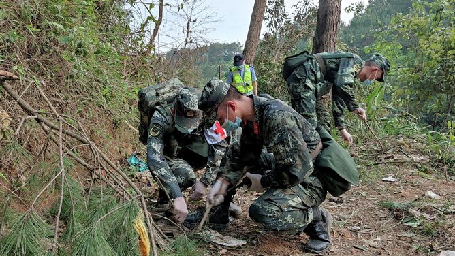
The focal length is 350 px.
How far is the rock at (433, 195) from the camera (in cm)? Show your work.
Endpoints: (425, 192), (439, 199)
Real size ≈ 16.4 cm
Apparent size = √((439 - 425)² + (199 - 192)²) = 16 px
Depth = focal length × real size / apparent size = 350 × 16.4 / 16 = 358.7 cm
